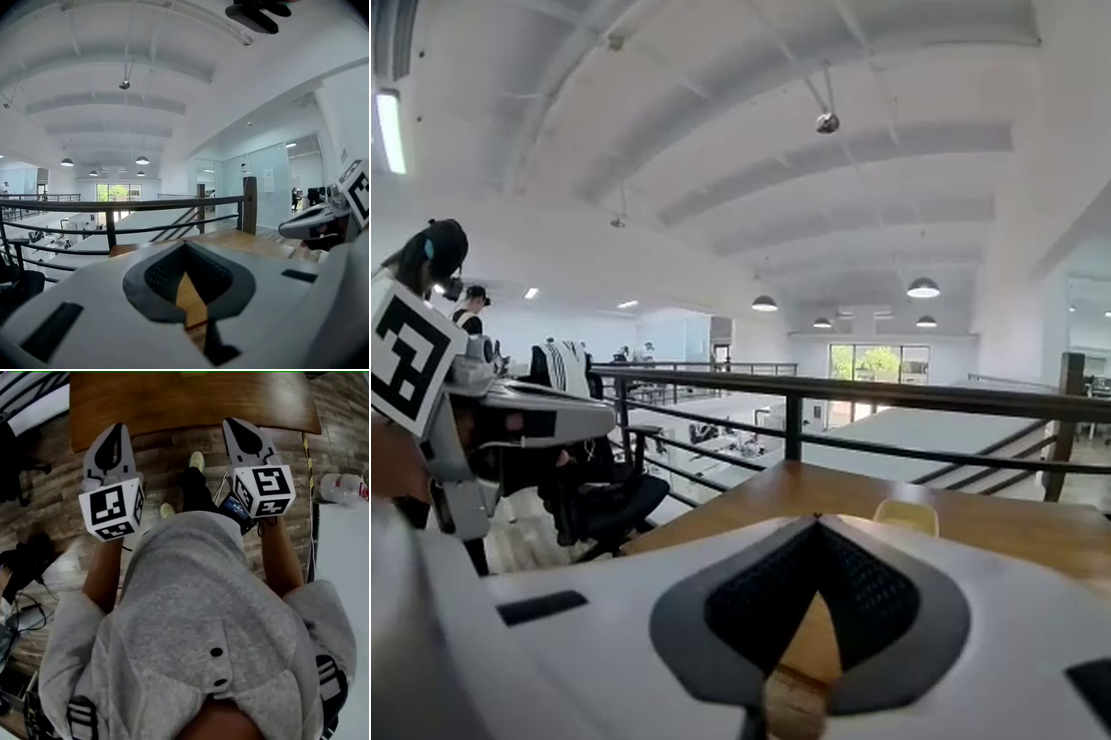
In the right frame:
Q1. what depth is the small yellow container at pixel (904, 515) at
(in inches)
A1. 16.0

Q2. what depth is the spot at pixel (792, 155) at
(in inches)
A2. 113.8

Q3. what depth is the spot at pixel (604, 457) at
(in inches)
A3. 56.1

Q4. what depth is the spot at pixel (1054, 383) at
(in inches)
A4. 59.0

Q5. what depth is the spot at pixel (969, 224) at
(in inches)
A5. 113.8

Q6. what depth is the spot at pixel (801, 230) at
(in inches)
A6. 177.8

